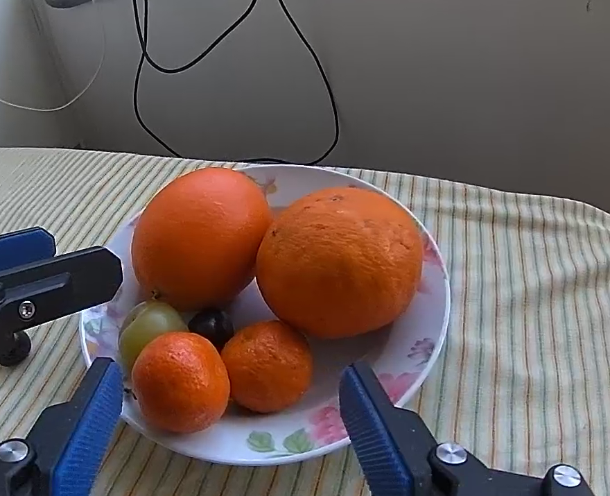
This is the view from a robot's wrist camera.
- true distance point (96, 343) to point (208, 74): 417 millimetres.
- dist point (519, 270) to point (108, 268): 222 millimetres.
- line length point (428, 415) to point (480, 127): 387 millimetres.
- sensor-to-point (138, 488) distance: 153 millimetres.
- viewer distance to point (108, 268): 128 millimetres.
- additional distance point (208, 74) beyond point (96, 343): 323 millimetres.
- point (519, 270) camera range: 236 millimetres.
- measured depth of point (428, 415): 179 millimetres.
